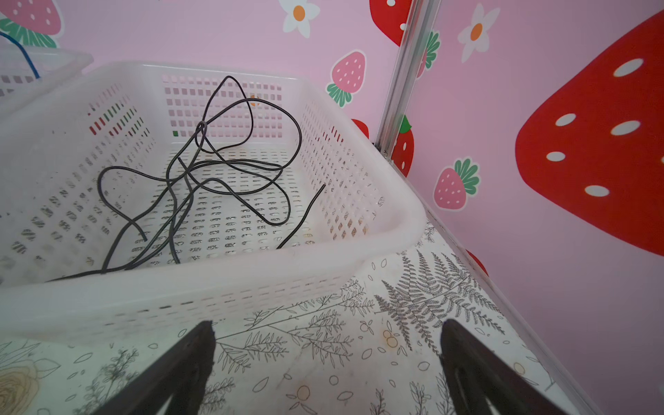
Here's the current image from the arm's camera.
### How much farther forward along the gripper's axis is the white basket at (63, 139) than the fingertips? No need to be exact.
12 centimeters

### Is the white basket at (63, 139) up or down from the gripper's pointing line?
up

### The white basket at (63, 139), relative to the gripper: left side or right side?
left

